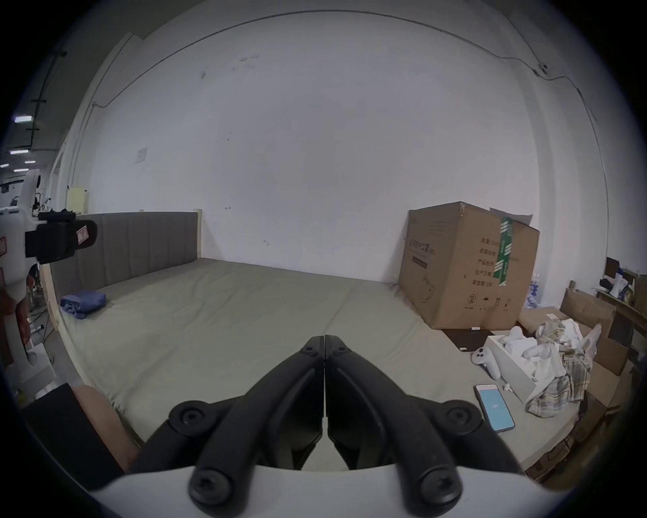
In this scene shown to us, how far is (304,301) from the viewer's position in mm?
807

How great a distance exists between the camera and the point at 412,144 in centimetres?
106.0

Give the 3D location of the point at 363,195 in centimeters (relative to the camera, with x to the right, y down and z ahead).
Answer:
(25.8, -41.3, 117.1)

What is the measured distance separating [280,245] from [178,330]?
90.9 cm

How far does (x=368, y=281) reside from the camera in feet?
4.02

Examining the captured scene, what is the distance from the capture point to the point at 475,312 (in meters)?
0.61

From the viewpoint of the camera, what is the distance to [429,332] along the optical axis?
0.62 m

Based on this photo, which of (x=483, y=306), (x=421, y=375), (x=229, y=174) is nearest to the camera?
(x=421, y=375)

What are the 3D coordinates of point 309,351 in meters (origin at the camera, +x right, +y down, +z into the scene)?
(-0.007, 0.047, 0.090)

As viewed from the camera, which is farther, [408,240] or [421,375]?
[408,240]

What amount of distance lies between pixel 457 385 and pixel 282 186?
4.409ft

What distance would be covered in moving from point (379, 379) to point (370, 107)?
1.51 metres

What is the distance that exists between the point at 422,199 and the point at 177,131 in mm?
2197

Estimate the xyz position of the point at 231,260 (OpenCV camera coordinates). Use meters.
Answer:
(-0.694, 0.012, 1.346)

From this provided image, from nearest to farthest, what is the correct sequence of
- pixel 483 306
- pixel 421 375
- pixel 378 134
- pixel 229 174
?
pixel 421 375 < pixel 483 306 < pixel 378 134 < pixel 229 174

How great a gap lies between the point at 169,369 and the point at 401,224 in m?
1.33

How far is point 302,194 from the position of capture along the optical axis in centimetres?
121.1

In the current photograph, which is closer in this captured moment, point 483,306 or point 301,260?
point 483,306

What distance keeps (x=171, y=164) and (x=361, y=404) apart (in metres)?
2.07

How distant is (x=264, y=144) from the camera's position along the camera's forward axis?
46.05 inches

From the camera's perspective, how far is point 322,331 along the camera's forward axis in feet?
1.94

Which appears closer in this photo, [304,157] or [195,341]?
[195,341]

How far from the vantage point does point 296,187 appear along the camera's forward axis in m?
1.21
